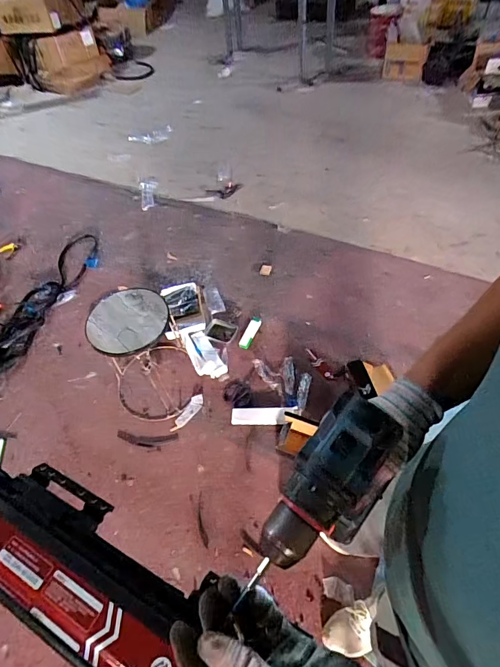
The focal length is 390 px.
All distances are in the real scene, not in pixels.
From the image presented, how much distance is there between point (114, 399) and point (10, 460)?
18.31 inches

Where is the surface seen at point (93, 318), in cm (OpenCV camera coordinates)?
(-56.1, -5.3, 140.4)

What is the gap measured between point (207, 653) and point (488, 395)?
26.1 centimetres

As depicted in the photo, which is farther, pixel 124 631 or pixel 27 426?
pixel 27 426

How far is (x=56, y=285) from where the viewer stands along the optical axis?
2340mm

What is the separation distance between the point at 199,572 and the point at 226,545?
11.9 centimetres

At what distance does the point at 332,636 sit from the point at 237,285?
1.627 metres

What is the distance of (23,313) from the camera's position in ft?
7.210

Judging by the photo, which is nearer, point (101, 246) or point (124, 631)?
point (124, 631)

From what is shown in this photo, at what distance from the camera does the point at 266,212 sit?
105.06 inches

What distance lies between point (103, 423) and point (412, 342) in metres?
1.424

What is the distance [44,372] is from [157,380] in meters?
0.625

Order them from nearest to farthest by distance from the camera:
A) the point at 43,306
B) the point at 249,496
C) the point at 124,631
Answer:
the point at 124,631 → the point at 249,496 → the point at 43,306

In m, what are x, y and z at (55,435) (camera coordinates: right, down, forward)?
(-0.838, 0.440, 1.679)

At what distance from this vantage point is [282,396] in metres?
1.702

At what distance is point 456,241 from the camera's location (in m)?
2.292

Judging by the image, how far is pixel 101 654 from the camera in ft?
1.291

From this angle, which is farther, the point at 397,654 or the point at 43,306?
the point at 43,306

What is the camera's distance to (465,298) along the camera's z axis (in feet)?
6.349

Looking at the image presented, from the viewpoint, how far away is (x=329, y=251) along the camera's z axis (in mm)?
2293

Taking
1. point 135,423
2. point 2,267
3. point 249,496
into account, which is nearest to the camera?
point 249,496

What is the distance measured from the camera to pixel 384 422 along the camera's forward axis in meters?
0.306

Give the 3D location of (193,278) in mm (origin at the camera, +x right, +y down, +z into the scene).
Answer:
(-327, -315, 2254)
